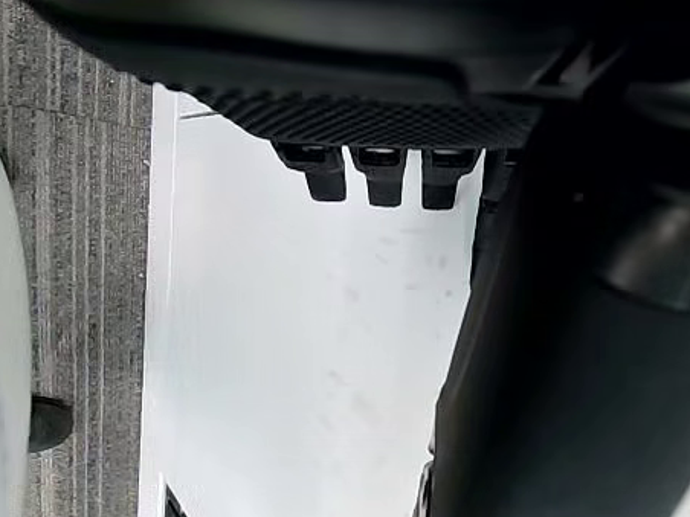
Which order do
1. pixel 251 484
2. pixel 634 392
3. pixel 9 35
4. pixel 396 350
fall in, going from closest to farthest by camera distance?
pixel 634 392 → pixel 396 350 → pixel 251 484 → pixel 9 35

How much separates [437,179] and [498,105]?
96 millimetres

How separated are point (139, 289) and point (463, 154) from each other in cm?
63.8

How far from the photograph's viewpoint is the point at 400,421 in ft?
0.729

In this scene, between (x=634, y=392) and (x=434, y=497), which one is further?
(x=434, y=497)

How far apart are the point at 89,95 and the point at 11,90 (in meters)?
0.074

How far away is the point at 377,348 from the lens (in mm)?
239

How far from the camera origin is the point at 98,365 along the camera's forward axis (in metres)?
0.672

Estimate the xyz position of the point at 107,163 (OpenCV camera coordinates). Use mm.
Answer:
(-291, -116, 642)

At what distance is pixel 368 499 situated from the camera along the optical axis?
24.2cm

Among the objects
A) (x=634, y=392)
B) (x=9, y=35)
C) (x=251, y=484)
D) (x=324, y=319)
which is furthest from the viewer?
(x=9, y=35)

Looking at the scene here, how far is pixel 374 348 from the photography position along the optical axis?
241mm

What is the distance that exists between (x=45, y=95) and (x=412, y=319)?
57.4 cm

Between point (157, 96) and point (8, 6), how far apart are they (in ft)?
0.525

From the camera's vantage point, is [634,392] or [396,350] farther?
[396,350]

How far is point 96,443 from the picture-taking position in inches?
27.02

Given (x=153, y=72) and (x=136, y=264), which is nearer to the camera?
(x=153, y=72)

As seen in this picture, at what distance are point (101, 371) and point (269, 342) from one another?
1.413 feet

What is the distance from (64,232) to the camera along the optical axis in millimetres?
629

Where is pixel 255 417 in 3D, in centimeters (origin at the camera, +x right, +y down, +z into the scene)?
(-6.8, 12.5, 36.8)

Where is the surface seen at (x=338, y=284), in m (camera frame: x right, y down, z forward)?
(-0.003, 0.016, 0.273)

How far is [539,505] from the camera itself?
47 mm

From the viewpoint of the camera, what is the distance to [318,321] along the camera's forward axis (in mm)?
292
